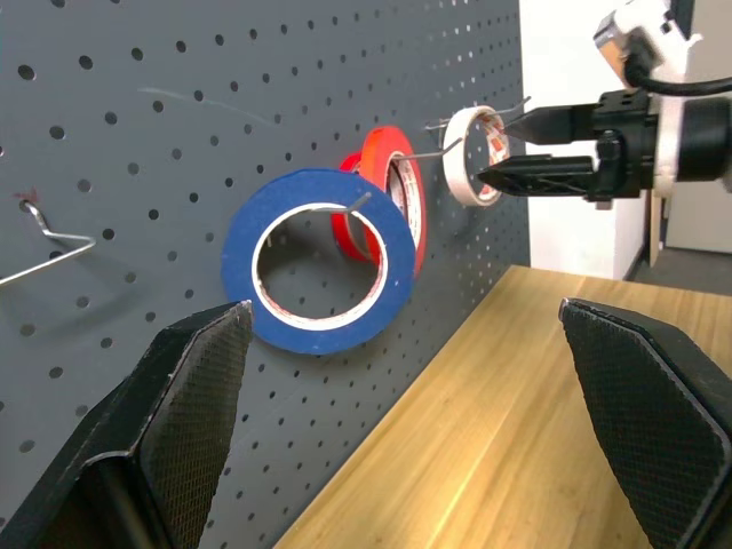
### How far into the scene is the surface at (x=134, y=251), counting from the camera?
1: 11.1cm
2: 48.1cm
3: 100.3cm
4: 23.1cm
4: 23.1cm

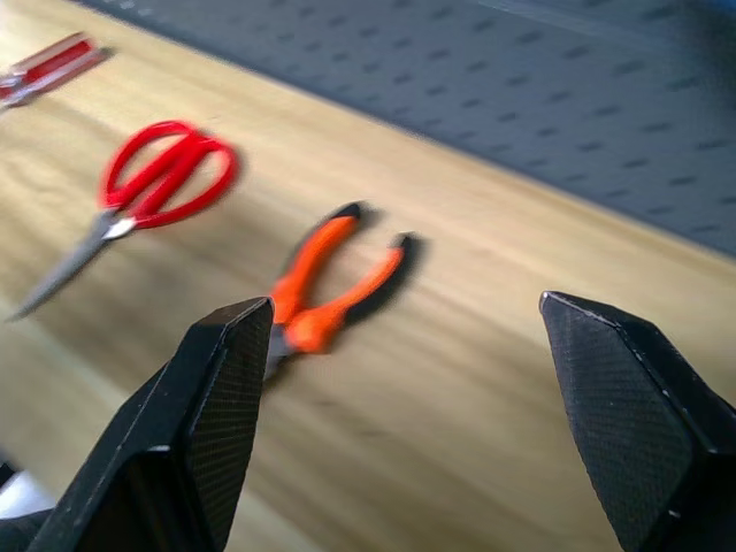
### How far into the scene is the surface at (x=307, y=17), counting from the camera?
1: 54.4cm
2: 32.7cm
2: 32.7cm

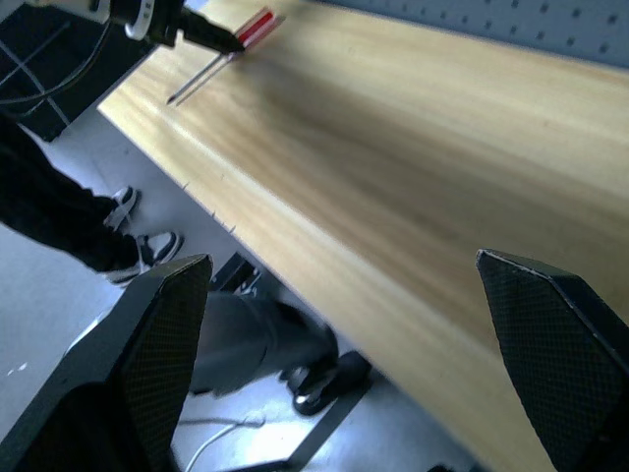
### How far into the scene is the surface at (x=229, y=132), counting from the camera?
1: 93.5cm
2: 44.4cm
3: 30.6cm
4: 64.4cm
2: 44.4cm

